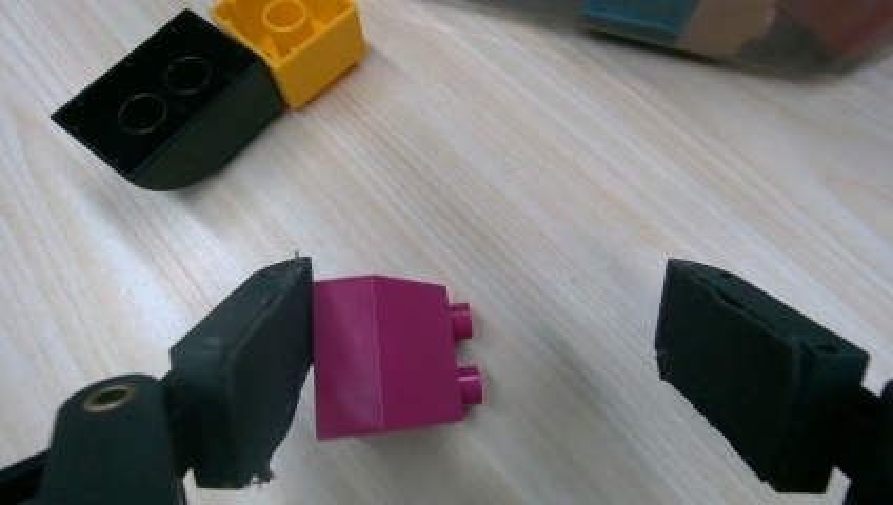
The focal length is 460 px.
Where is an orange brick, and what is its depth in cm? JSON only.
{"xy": [287, 32], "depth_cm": 13.3}
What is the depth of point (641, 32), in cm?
15.0
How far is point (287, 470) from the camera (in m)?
0.11
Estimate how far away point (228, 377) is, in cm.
6.0
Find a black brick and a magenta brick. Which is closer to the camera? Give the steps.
Black brick: at (169, 99), depth ≈ 12.6 cm
Magenta brick: at (384, 350), depth ≈ 9.8 cm
Compare the depths: 9.8 < 12.6
Closer: magenta brick
